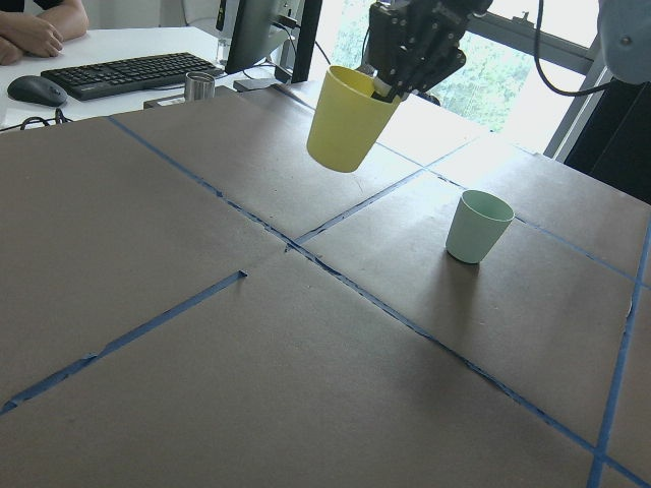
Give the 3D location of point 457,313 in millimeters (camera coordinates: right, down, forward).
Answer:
(159, 81, 572)

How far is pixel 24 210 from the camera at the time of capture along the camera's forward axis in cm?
53.0

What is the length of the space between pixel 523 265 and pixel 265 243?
1.262ft

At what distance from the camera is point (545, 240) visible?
785 millimetres

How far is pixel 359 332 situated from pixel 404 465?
146 mm

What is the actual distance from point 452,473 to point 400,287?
0.769 ft

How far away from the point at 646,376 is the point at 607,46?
384 millimetres

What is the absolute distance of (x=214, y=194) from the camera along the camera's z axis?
25.62 inches

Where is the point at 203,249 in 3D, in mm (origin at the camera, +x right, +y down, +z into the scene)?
(-142, 3, 553)

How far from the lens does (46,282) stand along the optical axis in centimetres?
45.7

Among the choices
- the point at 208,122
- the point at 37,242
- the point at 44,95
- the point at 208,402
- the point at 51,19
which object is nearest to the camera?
the point at 208,402

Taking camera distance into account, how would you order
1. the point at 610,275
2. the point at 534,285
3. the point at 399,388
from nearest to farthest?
the point at 399,388 < the point at 534,285 < the point at 610,275

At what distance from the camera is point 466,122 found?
3.927 feet

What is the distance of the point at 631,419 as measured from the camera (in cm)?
50.3

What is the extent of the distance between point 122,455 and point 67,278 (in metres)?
0.203

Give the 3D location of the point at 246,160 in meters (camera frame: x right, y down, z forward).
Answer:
(-0.126, -0.138, 0.753)

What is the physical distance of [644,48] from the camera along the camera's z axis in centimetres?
44.5

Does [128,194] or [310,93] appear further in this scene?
[310,93]

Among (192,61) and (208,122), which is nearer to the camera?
(208,122)

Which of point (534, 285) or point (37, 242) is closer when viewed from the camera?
point (37, 242)

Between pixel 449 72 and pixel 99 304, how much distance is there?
16.66 inches

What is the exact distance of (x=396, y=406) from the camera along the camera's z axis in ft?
1.451

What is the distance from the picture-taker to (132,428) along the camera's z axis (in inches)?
14.32
